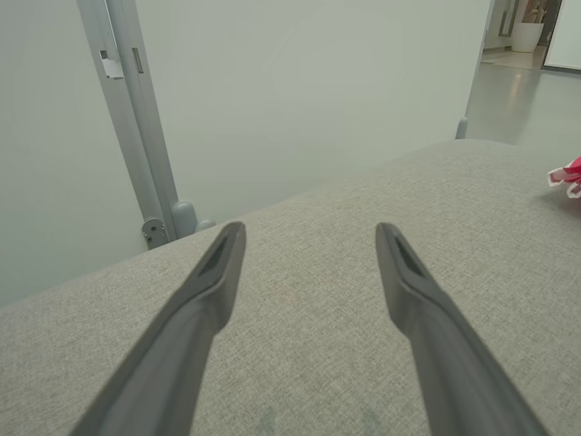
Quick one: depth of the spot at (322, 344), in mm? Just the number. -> 187
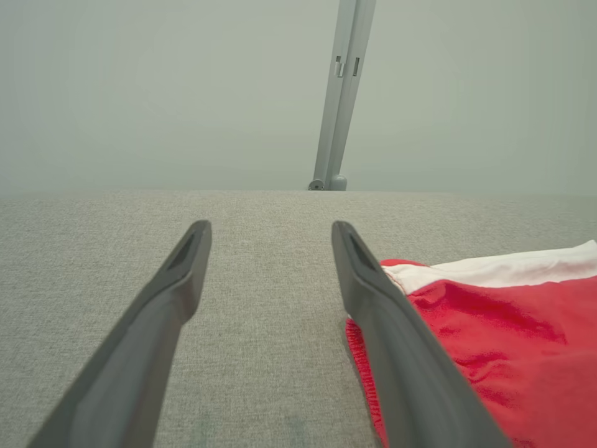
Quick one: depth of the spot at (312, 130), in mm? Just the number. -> 657
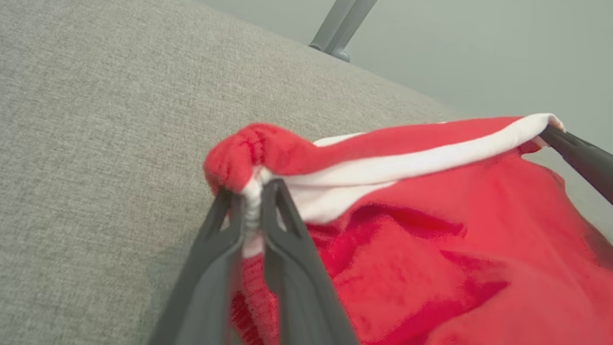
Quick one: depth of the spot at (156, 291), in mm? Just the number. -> 121
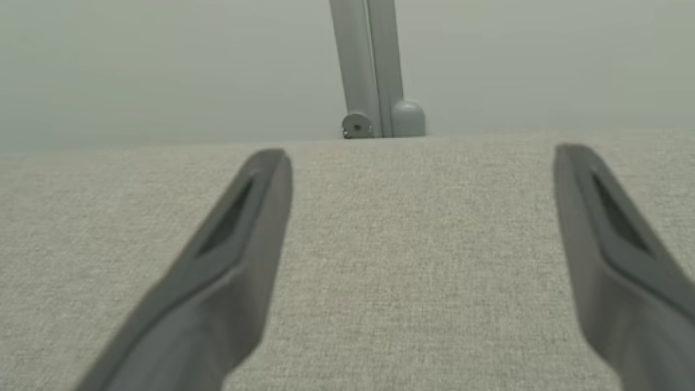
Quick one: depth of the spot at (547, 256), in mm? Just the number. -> 324
